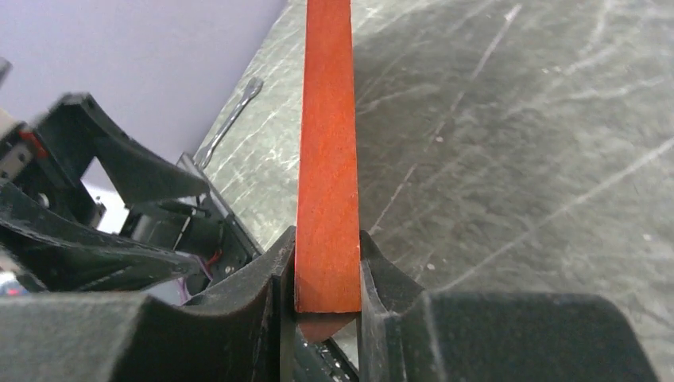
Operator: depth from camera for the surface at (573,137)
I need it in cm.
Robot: 30.6
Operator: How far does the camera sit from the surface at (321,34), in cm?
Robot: 14.8
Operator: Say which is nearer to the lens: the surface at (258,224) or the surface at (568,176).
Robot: surface at (568,176)
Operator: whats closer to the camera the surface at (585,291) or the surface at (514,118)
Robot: surface at (585,291)
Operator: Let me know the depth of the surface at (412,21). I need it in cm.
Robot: 47.6
